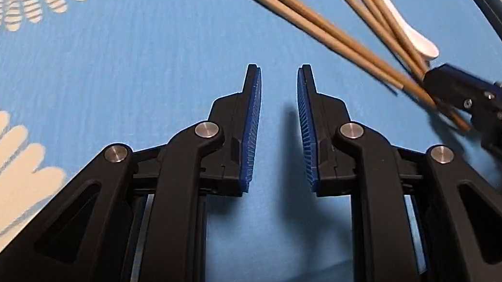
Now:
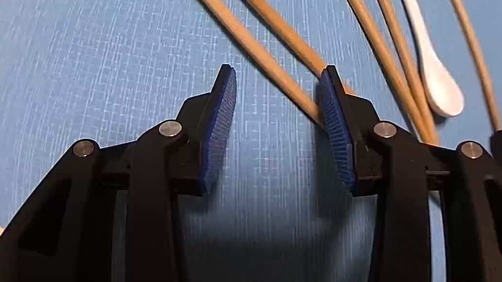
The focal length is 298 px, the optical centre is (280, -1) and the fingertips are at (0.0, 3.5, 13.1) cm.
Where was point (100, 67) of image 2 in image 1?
[167, 70]
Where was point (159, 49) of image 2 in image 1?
[214, 53]
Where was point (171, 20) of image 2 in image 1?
[223, 27]
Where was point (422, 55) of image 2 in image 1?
[401, 26]
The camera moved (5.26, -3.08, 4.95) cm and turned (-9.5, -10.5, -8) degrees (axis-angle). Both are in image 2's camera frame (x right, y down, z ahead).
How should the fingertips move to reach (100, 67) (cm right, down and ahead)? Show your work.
Match in image 1: (167, 70)
Lens distortion: too large to triangulate
Depth by eye ≈ 11.2 cm
Right of the camera ≈ -8.0 cm
Down from the camera ≈ 3.0 cm
Offset = (right, down, depth) − fingertips = (-8.0, 3.0, 11.2) − (0.0, 3.5, 13.1) = (-8.0, -0.5, -1.9) cm
Between the fingers? no
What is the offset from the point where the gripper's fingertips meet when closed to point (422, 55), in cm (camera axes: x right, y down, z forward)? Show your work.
Match in image 1: (401, 26)
Lens distortion: noticeable, but triangulation still works here
With the camera's turn undone = (401, 26) rotated by (9.5, 10.5, 8) degrees = (467, -1)
Parallax in y = -1 − 55 = -56 px
Pixels from centre = -1 − (-1) = 0 px
Depth = (focal length × move down − pixels from centre × move ahead) / parallax = (298 × (-3.08) − 0 × 4.95) / (-56) = (-917.84 − 0) / (-56) = -917.84 / (-56) = 16.4 cm
Right of the camera ≈ 8.6 cm
Down from the camera ≈ 3.4 cm
Offset = (right, down, depth) − fingertips = (8.6, 3.4, 16.4) − (0.0, 3.5, 13.1) = (8.6, -0.1, 3.3) cm
Between the fingers? no
